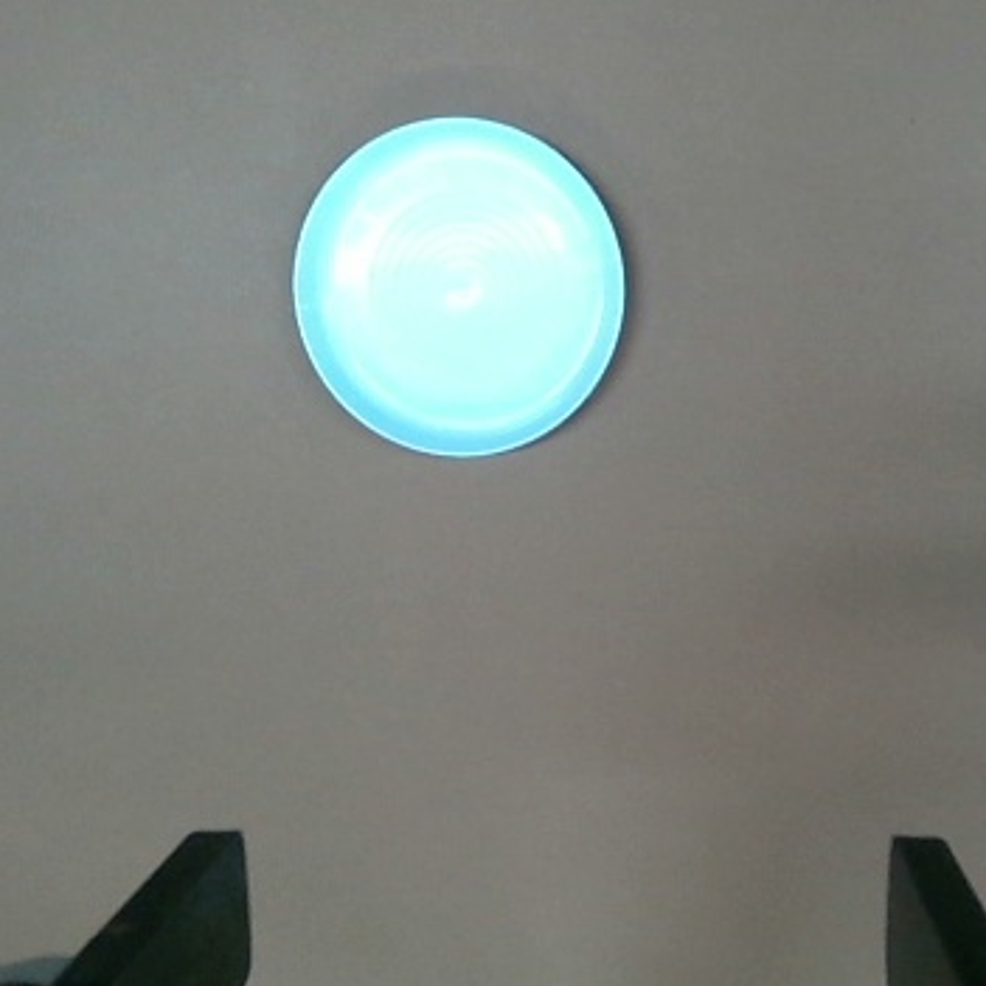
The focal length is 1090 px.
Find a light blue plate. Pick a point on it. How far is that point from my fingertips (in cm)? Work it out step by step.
Where the fingertips would meet: at (567, 898), depth ~ 16.4 cm
Light blue plate: at (462, 276), depth ~ 61.0 cm
Ahead = object depth - fingertip depth = 61.0 - 16.4 = 44.6 cm
Right of the fingertips ~ -8.7 cm
Down from the fingertips ~ -18.0 cm
Straight-line distance = sqrt(ahead**2 + right**2 + down**2) = sqrt(44.6**2 + (-8.7)**2 + (-18.0)**2) = 48.9 cm
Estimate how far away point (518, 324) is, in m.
0.612
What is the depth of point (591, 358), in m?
0.607
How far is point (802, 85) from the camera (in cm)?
59.0
